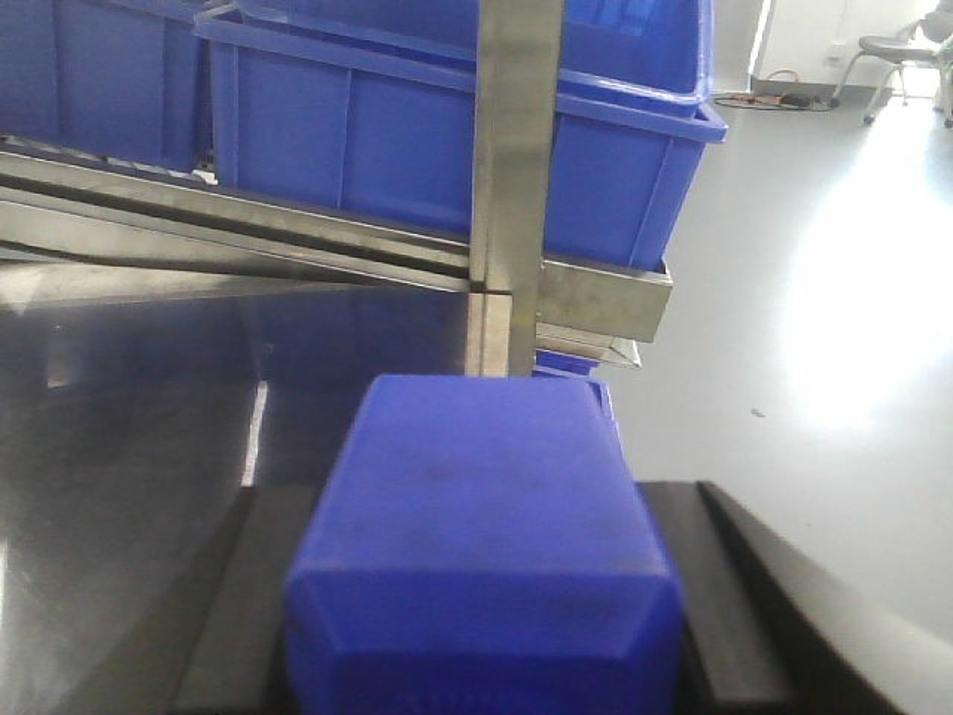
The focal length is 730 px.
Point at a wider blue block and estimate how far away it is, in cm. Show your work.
Position in the image: (481, 569)
Edge pixels: (303, 545), (661, 545)
Size in pixels = 661 - 303 = 358 px
True size: about 3.7 cm
Depth = focal length * true size / size in pixels = 730 * 3.7 / 358 = 7.5 cm
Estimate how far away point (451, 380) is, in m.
0.118
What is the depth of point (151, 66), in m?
0.708
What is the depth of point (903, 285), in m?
2.369
